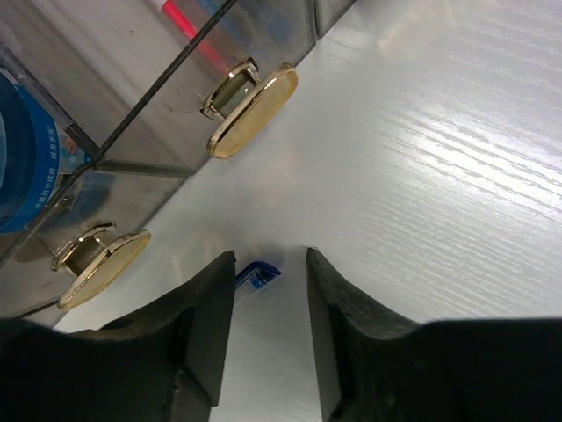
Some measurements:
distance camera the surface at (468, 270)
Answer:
Estimated at 5.6 inches.
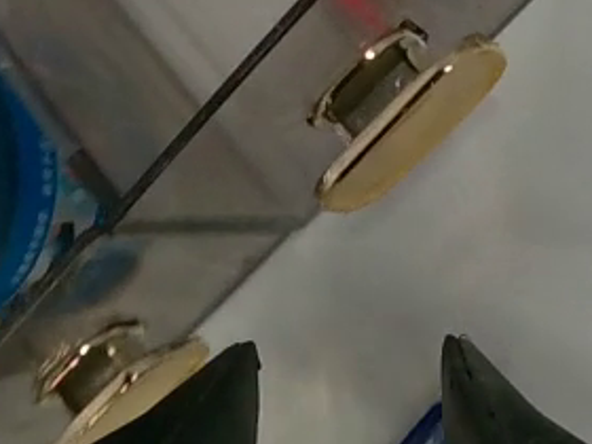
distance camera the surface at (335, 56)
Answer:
Estimated at 5.2 inches.
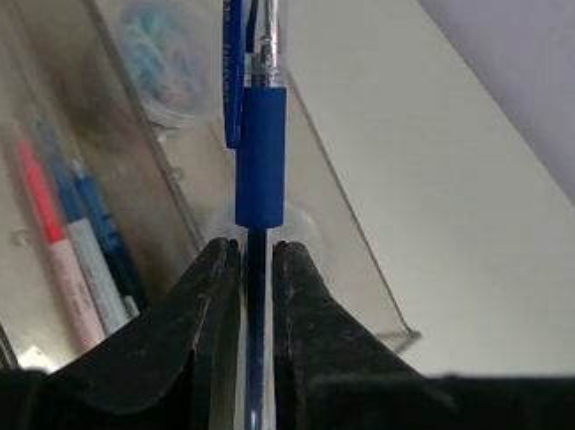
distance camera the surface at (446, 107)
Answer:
Estimated at 18.5 inches.
